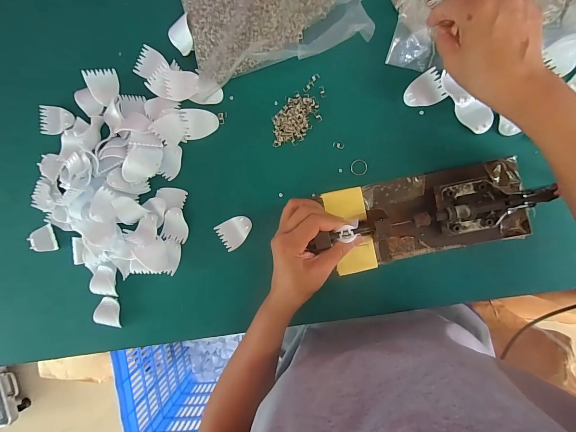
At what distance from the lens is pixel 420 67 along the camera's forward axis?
357 mm

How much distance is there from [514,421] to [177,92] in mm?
466

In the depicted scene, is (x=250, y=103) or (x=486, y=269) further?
(x=486, y=269)

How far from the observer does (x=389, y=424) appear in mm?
221

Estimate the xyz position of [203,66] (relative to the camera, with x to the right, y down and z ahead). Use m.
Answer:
(-0.111, -0.197, 0.381)

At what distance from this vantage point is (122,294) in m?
0.414

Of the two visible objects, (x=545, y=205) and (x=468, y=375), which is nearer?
(x=468, y=375)

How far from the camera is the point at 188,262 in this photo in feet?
1.338

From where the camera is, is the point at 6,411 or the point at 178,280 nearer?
the point at 178,280

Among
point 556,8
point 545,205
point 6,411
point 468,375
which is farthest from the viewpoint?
point 6,411

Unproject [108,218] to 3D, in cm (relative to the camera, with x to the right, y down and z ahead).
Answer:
(-23.9, 0.3, 38.6)

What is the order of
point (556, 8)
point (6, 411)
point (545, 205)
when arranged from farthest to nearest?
point (6, 411), point (545, 205), point (556, 8)

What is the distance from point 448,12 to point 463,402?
0.353 m

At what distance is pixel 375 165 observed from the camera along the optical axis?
375 millimetres

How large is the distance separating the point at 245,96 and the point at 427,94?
23.0 centimetres

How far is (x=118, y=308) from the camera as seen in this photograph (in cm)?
41.8

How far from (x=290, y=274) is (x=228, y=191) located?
0.152 m

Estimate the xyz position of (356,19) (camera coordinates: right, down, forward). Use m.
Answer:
(0.074, -0.212, 0.314)

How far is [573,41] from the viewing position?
0.322 meters

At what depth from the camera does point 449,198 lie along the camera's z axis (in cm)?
34.1

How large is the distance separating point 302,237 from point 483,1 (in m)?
0.270

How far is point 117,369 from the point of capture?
77.4 centimetres

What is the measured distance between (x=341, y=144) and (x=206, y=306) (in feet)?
0.963
